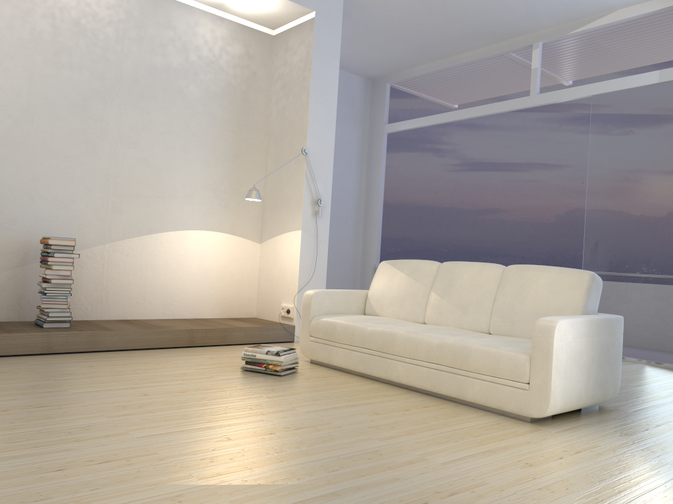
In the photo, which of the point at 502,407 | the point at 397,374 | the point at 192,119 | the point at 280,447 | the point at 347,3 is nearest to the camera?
the point at 280,447

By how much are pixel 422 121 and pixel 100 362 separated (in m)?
5.48

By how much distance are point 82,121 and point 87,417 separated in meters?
3.12

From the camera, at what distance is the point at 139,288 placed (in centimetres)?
535

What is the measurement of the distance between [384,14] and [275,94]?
1.56 metres

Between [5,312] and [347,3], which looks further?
[347,3]

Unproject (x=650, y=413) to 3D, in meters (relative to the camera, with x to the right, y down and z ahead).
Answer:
(1.88, 0.97, 3.50)

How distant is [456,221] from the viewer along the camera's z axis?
11.7 meters

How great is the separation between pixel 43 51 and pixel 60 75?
21 centimetres

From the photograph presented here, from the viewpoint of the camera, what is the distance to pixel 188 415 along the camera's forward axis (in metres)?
2.84

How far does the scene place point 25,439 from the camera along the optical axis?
7.70 feet

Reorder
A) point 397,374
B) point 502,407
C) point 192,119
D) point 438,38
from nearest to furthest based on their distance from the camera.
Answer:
point 502,407, point 397,374, point 192,119, point 438,38

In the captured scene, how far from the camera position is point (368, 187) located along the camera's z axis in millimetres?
8714

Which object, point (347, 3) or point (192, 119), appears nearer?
point (192, 119)

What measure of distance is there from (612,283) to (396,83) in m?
4.25

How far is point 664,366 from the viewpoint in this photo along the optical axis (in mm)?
5481

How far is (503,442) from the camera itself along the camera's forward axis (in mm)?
2711

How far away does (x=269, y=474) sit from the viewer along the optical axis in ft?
6.99

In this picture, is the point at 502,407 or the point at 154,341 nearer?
the point at 502,407

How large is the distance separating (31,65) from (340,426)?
3919mm

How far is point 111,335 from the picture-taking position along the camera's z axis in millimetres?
4486

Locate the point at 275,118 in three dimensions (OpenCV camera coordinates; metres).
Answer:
(-0.64, -1.40, 6.10)

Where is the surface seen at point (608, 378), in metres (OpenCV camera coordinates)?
(1.60, 0.74, 3.42)
